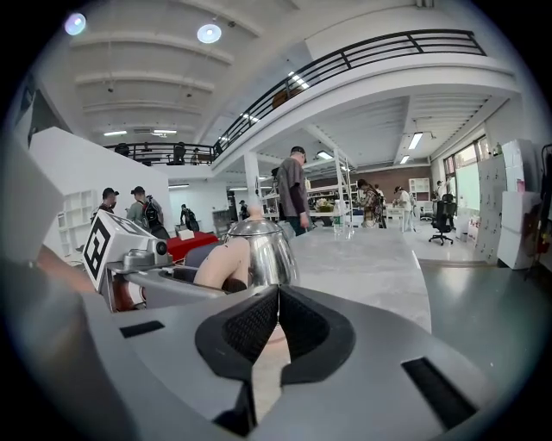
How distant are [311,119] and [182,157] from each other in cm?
479.0

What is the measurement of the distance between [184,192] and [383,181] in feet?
29.050

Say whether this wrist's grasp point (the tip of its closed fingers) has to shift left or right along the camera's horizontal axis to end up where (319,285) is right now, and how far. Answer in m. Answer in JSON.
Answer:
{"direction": "right", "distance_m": 0.131}

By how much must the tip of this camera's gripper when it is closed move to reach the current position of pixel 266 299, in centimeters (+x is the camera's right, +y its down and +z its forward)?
(-0.3, 1.8, 0.0)

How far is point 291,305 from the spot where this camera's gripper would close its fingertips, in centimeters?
3.1

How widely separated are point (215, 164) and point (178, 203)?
7.491ft

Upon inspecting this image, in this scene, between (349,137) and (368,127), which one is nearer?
(368,127)

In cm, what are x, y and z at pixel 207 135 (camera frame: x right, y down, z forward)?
(-362.0, -438.0, 556.9)

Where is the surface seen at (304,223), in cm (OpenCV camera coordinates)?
(28.1, 3.4, 132.0)

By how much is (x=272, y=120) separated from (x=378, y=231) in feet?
8.440

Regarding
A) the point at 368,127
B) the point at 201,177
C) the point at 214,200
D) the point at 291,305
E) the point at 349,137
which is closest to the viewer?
the point at 291,305

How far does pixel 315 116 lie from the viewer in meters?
1.774

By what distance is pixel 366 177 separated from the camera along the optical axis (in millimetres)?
5513

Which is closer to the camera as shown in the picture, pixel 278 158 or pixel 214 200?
pixel 278 158

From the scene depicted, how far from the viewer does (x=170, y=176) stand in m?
3.595

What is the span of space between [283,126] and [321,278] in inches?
103.44

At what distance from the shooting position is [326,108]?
5.127 ft

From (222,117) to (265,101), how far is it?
3.239 metres

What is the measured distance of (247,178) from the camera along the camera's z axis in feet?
10.838

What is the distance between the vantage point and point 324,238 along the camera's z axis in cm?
86.3

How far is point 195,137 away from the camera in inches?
225.24

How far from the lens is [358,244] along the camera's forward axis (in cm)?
63.4

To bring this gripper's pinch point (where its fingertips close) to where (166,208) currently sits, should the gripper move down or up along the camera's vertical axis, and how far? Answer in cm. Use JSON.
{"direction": "up", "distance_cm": 31.0}

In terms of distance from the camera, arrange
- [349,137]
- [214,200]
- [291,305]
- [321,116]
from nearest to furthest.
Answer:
[291,305]
[321,116]
[349,137]
[214,200]

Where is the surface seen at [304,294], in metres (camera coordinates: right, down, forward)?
(0.025, 0.066, 0.107)

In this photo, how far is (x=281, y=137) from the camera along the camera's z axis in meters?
2.447

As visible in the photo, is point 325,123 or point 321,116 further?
point 325,123
